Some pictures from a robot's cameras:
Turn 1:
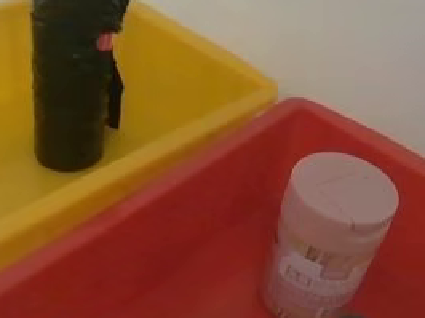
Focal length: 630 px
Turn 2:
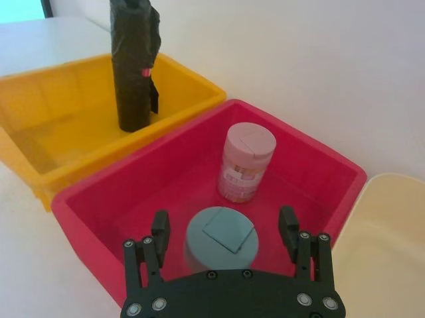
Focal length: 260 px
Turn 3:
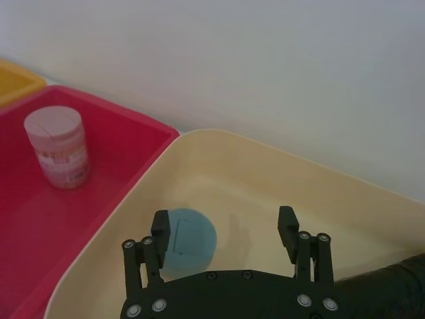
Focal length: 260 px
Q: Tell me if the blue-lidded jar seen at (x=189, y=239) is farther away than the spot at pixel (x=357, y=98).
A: No.
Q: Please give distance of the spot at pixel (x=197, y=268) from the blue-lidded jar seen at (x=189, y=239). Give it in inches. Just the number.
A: 1.1
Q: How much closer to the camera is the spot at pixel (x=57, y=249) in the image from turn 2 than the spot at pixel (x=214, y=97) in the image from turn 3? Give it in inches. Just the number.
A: 5.1
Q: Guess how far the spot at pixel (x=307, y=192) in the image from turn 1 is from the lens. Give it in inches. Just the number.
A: 10.9
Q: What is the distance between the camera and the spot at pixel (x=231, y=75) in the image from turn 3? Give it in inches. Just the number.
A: 13.1
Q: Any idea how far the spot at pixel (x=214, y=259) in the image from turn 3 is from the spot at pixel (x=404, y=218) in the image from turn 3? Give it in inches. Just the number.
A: 8.2
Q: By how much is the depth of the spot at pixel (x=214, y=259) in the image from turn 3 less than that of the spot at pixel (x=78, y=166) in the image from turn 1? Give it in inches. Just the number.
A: 4.7
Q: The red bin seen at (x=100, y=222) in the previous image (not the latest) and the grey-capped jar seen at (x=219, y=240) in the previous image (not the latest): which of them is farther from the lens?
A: red bin
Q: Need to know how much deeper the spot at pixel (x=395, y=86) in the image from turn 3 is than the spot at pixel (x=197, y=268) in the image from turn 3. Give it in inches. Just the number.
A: 1.7
